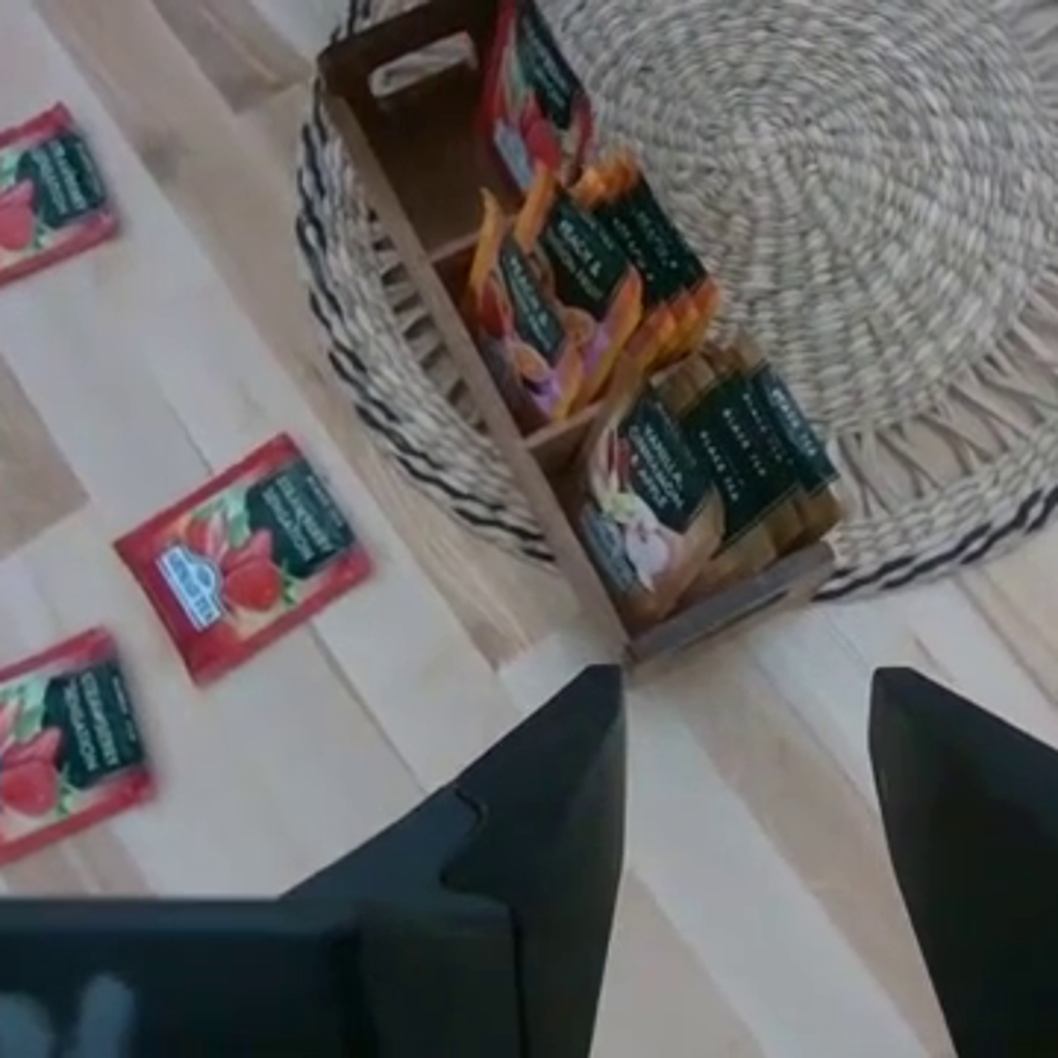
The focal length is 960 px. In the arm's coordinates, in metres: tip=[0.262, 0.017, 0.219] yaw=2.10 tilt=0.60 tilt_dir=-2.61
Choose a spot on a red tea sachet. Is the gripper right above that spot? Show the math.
Red tea sachet: pixel (24, 739)
Where the gripper would land: (688, 746)
Offset right in the picture ≈ -0.236 m
Offset up in the picture ≈ 0.001 m
Picture right, in the arm's axes = (cos(yaw), sin(yaw)) = (cos(2.10), sin(2.10)) = (-0.505, 0.863)
Picture up, in the arm's axes = (-sin(yaw), cos(yaw)) = (-0.863, -0.505)
Move = offset right × picture right + offset up × picture up = -0.236 × (-0.505, 0.863) + 0.001 × (-0.863, -0.505) = (0.118, -0.204) m
Target = tip + move = (0.262, 0.017) + (0.118, -0.204) = (0.380, -0.187) m
Distance to move = √(0.118² + (-0.204)²) = 0.236 m
Lined up (within 0.02 m)? 0.236 ≥ 0.02, so no
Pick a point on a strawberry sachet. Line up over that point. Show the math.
Strawberry sachet: pixel (4, 204)
Where the gripper would land: (688, 746)
Offset right in the picture ≈ -0.280 m
Offset up in the picture ≈ 0.216 m
Picture right, in the arm's axes = (cos(yaw), sin(yaw)) = (cos(2.10), sin(2.10)) = (-0.505, 0.863)
Picture up, in the arm's axes = (-sin(yaw), cos(yaw)) = (-0.863, -0.505)
Move = offset right × picture right + offset up × picture up = -0.280 × (-0.505, 0.863) + 0.216 × (-0.863, -0.505) = (-0.045, -0.351) m
Target = tip + move = (0.262, 0.017) + (-0.045, -0.351) = (0.217, -0.334) m
Distance to move = √((-0.045)² + (-0.351)²) = 0.354 m
Lined up before the move (within 0.02 m)? 0.354 ≥ 0.02, so no
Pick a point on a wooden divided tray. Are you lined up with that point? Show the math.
Wooden divided tray: pixel (409, 130)
Where the gripper would land: (688, 746)
Offset right in the picture ≈ -0.107 m
Offset up in the picture ≈ 0.231 m
Picture right, in the arm's axes = (cos(yaw), sin(yaw)) = (cos(2.10), sin(2.10)) = (-0.505, 0.863)
Picture up, in the arm's axes = (-sin(yaw), cos(yaw)) = (-0.863, -0.505)
Move = offset right × picture right + offset up × picture up = -0.107 × (-0.505, 0.863) + 0.231 × (-0.863, -0.505) = (-0.145, -0.209) m
Target = tip + move = (0.262, 0.017) + (-0.145, -0.209) = (0.117, -0.192) m
Distance to move = √((-0.145)² + (-0.209)²) = 0.254 m
Lined up (within 0.02 m)? 0.254 ≥ 0.02, so no
